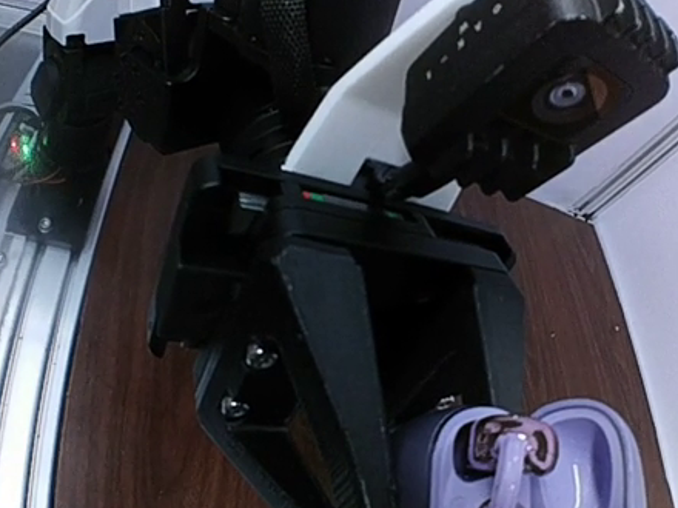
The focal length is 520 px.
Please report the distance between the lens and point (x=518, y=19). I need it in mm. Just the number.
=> 81
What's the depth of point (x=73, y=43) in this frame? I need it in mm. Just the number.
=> 300
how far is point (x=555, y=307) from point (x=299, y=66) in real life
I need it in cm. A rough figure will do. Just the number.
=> 58
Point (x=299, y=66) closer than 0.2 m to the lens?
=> yes
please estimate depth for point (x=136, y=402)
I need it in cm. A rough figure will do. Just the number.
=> 35
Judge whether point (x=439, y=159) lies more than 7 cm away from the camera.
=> yes
